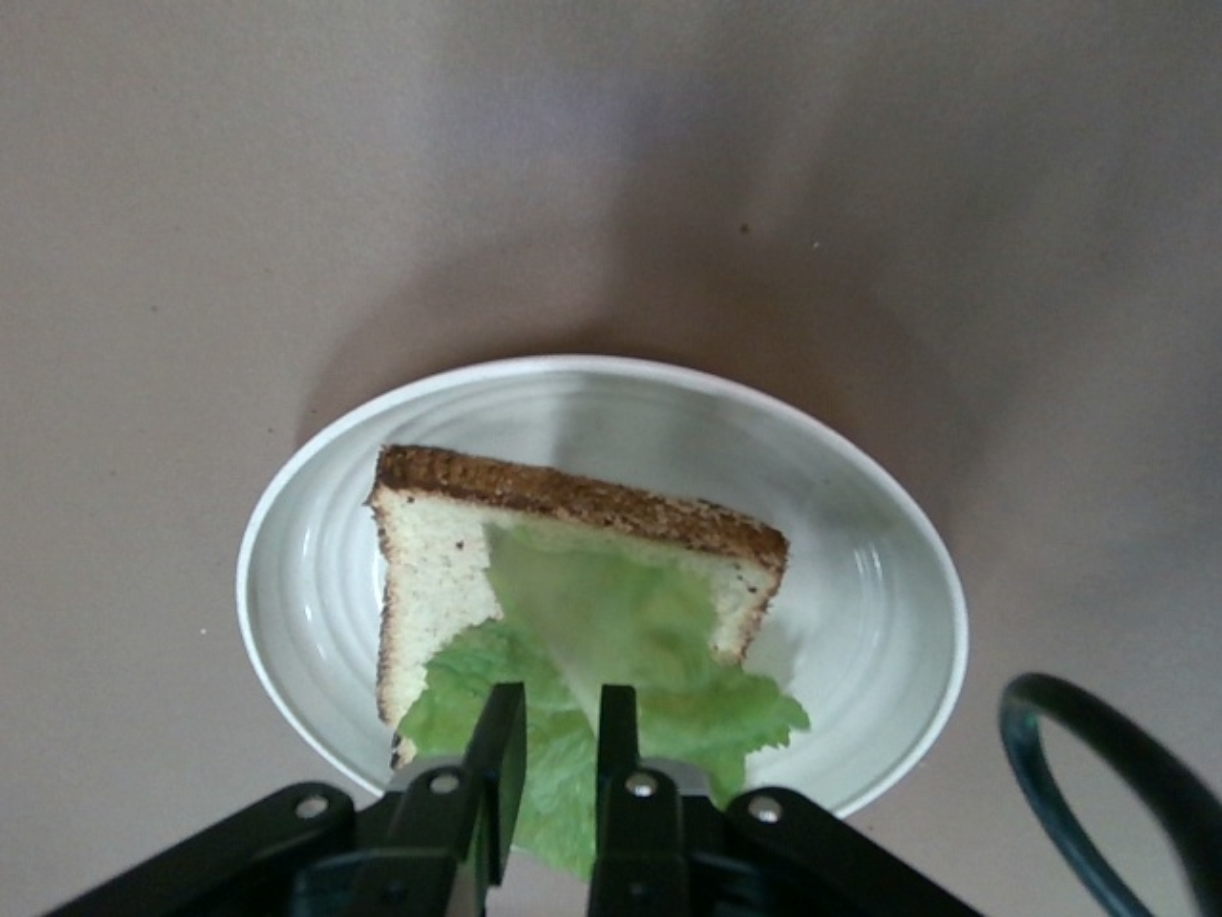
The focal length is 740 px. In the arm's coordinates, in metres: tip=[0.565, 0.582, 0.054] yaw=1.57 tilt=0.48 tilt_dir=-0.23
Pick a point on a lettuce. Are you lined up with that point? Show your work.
Lettuce: at (596, 619)
Where the gripper would land: (575, 683)
Gap right in the image ≈ 0.004 m
Gap up in the image ≈ 0.008 m
Image right, in the arm's axes = (cos(yaw), sin(yaw)) = (cos(1.57), sin(1.57)) = (0.001, 1.000)
Image up, in the arm's axes = (-sin(yaw), cos(yaw)) = (-1.000, 0.001)
Move = gap right × image right + gap up × image up = 0.004 × (0.001, 1.000) + 0.008 × (-1.000, 0.001) = (-0.008, 0.004) m
Goal = tip + move = (0.565, 0.582) + (-0.008, 0.004) = (0.557, 0.586) m
Length of the move = √((-0.008)² + 0.004²) = 0.009 m
Lined up (within 0.02 m)? 0.009 < 0.02, so yes
